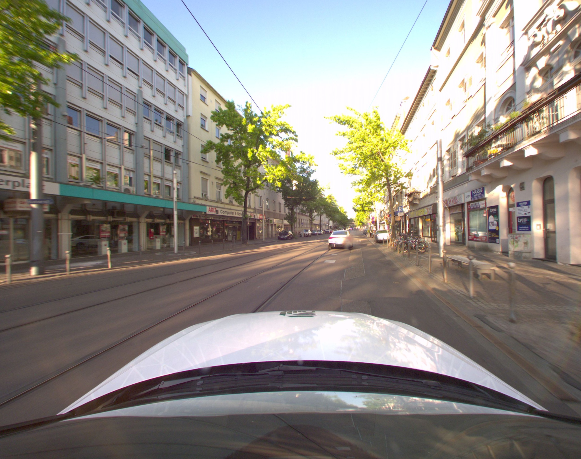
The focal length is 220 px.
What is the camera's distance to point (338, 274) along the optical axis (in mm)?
7547

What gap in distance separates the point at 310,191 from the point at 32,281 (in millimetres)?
33437

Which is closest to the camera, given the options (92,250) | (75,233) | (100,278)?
(100,278)

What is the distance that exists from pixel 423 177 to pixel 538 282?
67.7 ft

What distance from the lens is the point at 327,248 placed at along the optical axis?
1658 centimetres

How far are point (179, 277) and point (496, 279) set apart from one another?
9643 mm

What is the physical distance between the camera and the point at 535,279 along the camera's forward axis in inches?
237

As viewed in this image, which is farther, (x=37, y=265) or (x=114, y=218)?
(x=114, y=218)

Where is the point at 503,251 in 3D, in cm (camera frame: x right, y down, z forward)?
(1051, 117, 1093)

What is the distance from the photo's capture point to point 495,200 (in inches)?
451

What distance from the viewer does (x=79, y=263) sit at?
10897mm

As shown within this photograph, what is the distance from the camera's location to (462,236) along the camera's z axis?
15737 mm

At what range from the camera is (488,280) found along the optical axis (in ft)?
20.2

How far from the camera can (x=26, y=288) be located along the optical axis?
20.7ft

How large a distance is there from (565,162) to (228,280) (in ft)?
39.8

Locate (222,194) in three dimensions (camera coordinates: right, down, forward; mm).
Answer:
(-9047, -4104, 27077)

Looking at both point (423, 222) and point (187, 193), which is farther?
point (423, 222)

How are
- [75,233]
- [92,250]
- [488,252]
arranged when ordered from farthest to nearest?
[92,250], [75,233], [488,252]

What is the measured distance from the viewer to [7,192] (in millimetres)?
10766

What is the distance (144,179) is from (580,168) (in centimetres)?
2439

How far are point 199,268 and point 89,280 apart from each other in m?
3.38

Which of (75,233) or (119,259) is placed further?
(75,233)

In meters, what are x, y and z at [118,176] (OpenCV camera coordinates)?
(-13.06, -3.80, 16.07)
